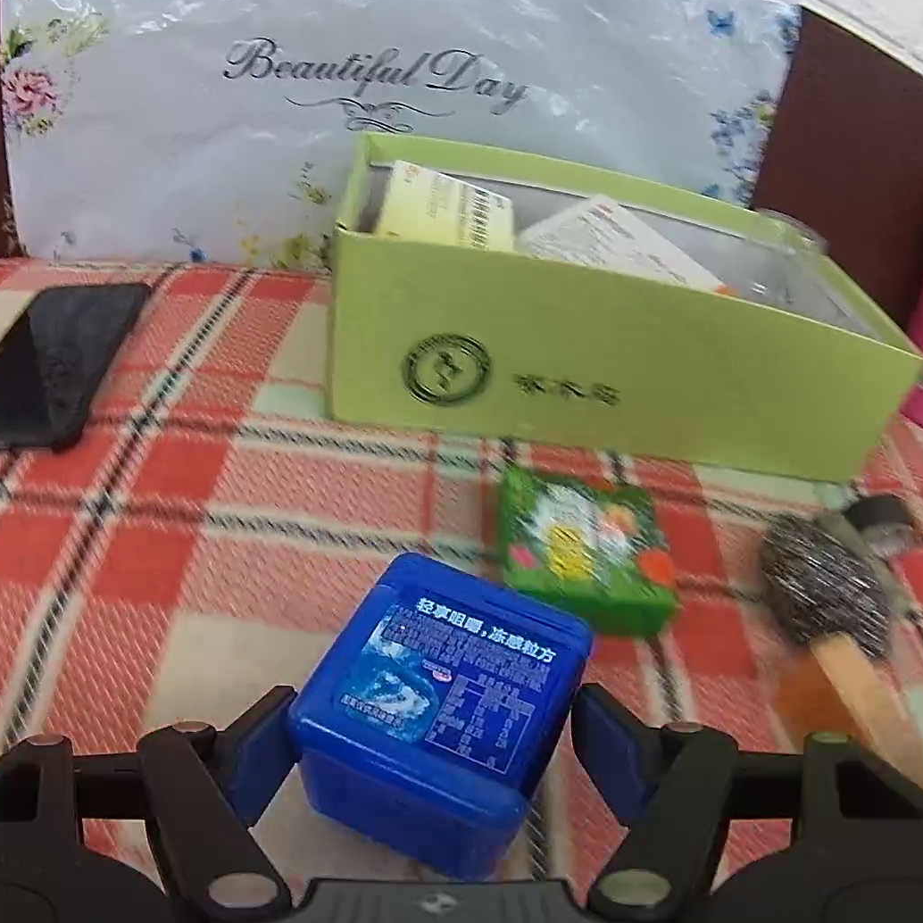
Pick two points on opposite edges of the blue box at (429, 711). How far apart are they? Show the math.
Physical span ≈ 4.8 cm
Endpoints: (319, 664), (547, 761)
Span in the image = √((547 − 319)² + (761 − 664)²) = 248 px
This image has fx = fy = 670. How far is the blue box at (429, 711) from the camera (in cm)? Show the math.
Depth = focal length × physical span ÷ span in the image = 670 × 4.8 ÷ 248 = 13.0 cm
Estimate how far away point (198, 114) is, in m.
0.318
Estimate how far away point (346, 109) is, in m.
0.323
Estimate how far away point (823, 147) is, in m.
0.318
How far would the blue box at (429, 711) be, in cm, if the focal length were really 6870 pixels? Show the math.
Depth = focal length × physical span ÷ span in the image = 6870 × 4.8 ÷ 248 = 133.0 cm
